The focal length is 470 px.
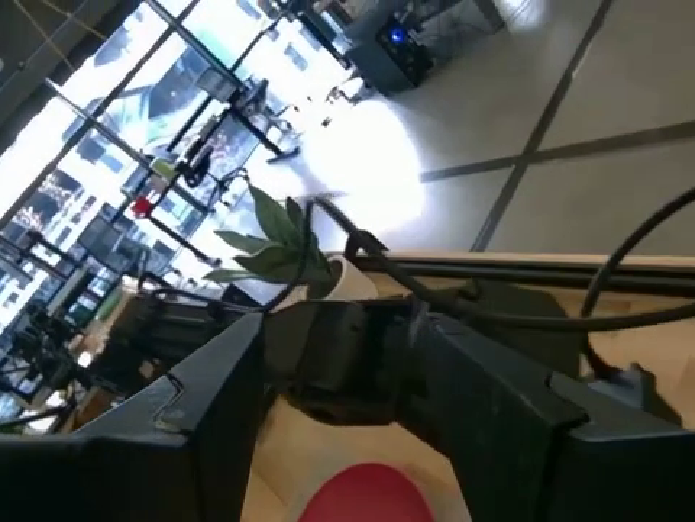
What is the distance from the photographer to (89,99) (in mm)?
3870

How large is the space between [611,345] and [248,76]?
4.60 metres

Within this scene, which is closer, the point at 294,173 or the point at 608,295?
the point at 608,295

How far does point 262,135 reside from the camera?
455.4 centimetres

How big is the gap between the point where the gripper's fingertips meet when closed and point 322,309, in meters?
0.21

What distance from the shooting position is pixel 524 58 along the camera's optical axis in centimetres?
268.4

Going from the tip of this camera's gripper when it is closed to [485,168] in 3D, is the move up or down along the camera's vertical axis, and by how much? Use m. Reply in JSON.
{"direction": "up", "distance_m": 0.458}

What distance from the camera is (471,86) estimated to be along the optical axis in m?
2.95

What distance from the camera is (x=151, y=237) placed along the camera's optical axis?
4.10 meters

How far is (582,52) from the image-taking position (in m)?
2.34

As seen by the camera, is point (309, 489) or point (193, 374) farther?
point (309, 489)

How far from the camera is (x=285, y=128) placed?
4.66 meters

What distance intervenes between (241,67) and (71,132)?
165.3 cm

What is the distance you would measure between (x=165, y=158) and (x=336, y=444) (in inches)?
162.44

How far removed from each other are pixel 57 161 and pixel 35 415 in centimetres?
296.9

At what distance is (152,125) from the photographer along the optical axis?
4138mm

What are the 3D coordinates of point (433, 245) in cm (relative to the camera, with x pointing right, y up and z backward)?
(38.9, 7.1, -221.1)

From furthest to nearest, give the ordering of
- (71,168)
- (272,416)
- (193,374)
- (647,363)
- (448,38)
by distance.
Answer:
1. (71,168)
2. (448,38)
3. (272,416)
4. (647,363)
5. (193,374)

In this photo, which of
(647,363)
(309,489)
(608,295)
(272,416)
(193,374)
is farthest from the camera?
(272,416)

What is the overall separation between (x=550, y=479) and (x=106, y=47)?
15.698 feet

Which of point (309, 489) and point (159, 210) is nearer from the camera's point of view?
point (309, 489)

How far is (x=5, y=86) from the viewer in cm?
355.9

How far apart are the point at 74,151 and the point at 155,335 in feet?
13.88

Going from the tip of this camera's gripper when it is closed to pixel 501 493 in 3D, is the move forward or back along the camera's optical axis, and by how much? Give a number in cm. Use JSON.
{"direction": "back", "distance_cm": 3.4}

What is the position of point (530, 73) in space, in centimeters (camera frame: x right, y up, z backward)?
(96.0, 99.1, -256.1)

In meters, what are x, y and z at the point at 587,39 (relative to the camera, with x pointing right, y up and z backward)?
(1.163, 1.079, -2.386)

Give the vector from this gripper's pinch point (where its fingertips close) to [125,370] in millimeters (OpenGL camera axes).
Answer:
(-193, -77, -282)
